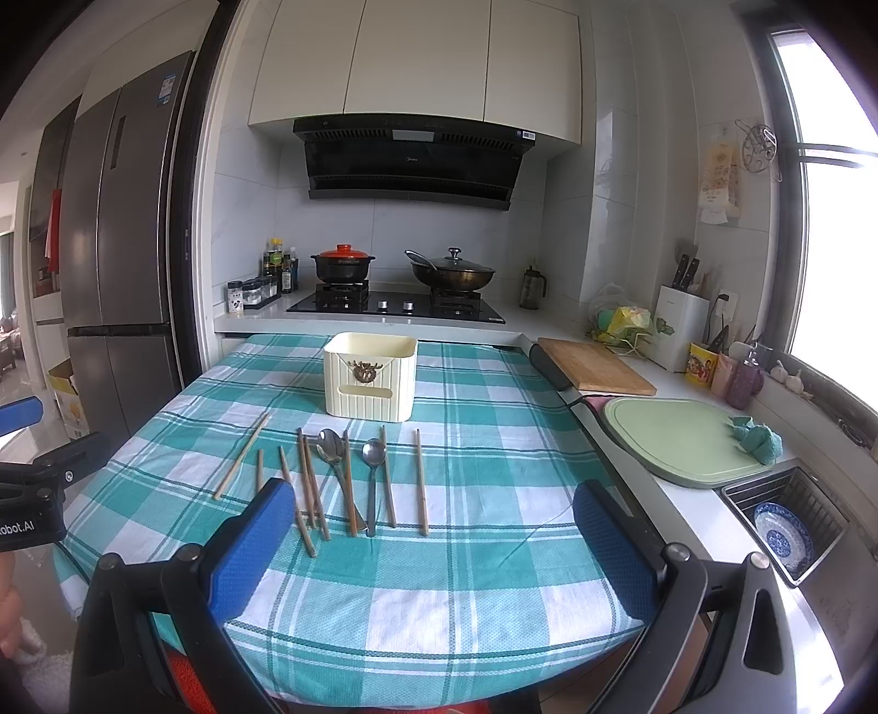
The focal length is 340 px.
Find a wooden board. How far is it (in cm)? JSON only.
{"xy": [590, 365], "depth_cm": 75.7}
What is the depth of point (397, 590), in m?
0.30
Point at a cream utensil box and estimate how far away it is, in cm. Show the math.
Position in the image: (367, 370)
Edge pixels: (324, 373), (414, 380)
Size in the image = sqrt((414 - 324)^2 + (380 - 373)^2) = 90 px
Real size: about 16.0 cm
Depth = focal length * real size / size in the image = 340 * 16.0 / 90 = 60.4 cm
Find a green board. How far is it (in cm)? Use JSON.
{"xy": [684, 440], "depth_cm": 46.6}
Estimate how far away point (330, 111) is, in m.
0.88
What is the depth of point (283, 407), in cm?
61.8
